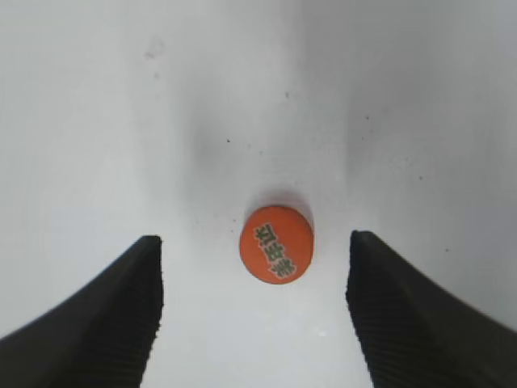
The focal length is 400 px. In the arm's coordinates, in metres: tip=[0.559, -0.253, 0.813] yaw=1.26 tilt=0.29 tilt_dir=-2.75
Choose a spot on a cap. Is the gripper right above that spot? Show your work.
Cap: at (276, 243)
Going straight down, the gripper lands at: (264, 244)
Error right in the image ≈ 0.004 m
Error up in the image ≈ 0.001 m
Image right, in the arm's axes = (cos(yaw), sin(yaw)) = (cos(1.26), sin(1.26)) = (0.306, 0.952)
Image up, in the arm's axes = (-sin(yaw), cos(yaw)) = (-0.952, 0.306)
Move = error right · image right + error up · image up = 0.004 · (0.306, 0.952) + 0.001 · (-0.952, 0.306) = (0.000, 0.004) m
New position = tip + move = (0.559, -0.253) + (0.000, 0.004) = (0.559, -0.249) m
Distance to move = √(0.000² + 0.004²) = 0.004 m
Lined up (within 0.02 m)? 0.004 < 0.02, so yes
